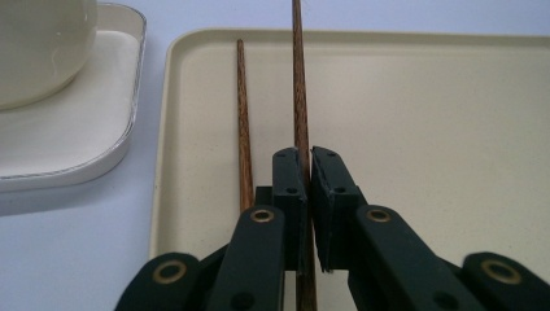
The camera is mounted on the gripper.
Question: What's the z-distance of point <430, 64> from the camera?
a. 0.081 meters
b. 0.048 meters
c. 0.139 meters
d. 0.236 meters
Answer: d. 0.236 meters

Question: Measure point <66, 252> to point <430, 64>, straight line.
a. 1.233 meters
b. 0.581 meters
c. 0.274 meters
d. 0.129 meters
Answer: c. 0.274 meters

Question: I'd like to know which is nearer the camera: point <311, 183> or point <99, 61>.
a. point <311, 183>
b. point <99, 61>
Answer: a. point <311, 183>

